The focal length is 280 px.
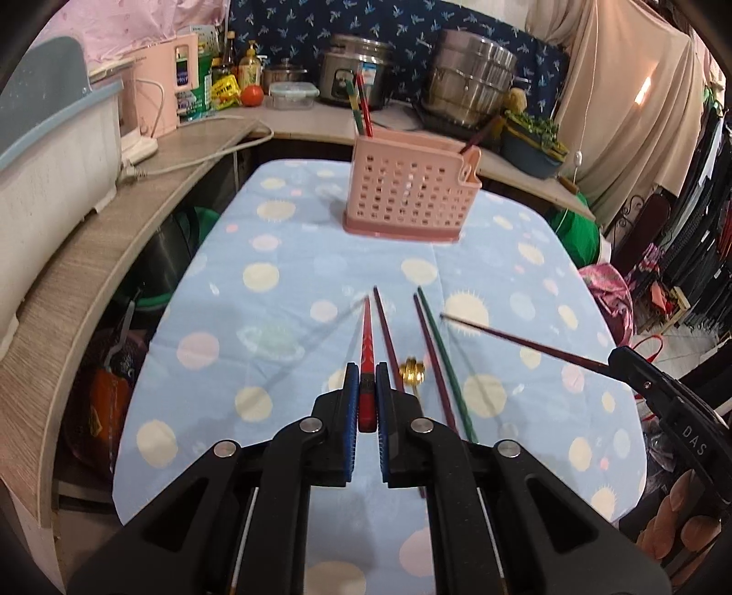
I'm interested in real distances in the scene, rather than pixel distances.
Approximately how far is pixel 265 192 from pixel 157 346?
1.028ft

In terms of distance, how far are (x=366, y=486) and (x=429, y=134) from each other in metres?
0.859

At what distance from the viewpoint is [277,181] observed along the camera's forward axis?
0.470m

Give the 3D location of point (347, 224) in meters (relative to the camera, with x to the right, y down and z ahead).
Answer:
(-0.029, -0.105, 0.398)

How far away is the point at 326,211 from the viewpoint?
1.397 ft

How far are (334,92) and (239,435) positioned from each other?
36.08 inches

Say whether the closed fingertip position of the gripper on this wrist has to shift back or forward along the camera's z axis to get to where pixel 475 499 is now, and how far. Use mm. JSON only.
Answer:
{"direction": "back", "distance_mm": 85}

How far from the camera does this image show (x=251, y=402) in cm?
22.6

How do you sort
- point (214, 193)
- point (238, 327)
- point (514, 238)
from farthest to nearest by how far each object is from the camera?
1. point (214, 193)
2. point (514, 238)
3. point (238, 327)

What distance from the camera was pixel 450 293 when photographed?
353mm

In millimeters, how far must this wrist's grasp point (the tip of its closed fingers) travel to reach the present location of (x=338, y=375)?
139

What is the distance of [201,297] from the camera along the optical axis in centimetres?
28.5

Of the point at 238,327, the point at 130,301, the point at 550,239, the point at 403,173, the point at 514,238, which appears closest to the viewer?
the point at 238,327

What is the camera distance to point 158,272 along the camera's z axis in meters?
0.461

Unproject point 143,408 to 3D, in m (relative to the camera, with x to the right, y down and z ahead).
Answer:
(-0.216, 0.108, 0.191)

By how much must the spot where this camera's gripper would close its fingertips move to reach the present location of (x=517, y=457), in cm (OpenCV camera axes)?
(3.9, 0.6, -7.4)

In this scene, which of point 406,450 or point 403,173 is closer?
point 406,450

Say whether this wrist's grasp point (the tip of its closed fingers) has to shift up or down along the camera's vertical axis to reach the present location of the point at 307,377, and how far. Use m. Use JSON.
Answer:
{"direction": "down", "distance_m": 0.041}

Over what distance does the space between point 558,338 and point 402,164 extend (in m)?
0.321

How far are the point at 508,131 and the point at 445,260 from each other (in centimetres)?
63.8

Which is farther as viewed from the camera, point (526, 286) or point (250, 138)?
point (250, 138)

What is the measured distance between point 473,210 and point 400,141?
0.238 meters

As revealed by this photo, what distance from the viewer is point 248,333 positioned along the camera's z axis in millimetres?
270

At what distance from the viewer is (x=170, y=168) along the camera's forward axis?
1.070 ft

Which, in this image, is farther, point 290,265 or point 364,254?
point 364,254

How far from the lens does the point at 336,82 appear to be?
2.248 feet

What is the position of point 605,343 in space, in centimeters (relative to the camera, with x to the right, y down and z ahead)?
(40.8, 8.0, 34.8)
